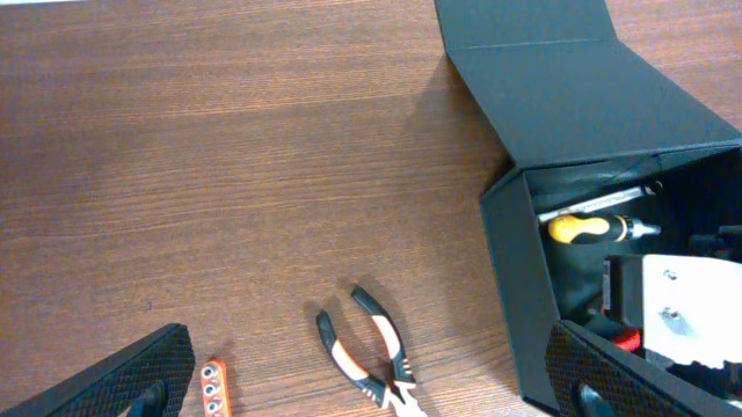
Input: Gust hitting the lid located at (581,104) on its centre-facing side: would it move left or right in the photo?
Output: Right
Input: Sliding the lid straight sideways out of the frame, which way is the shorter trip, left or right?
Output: Right
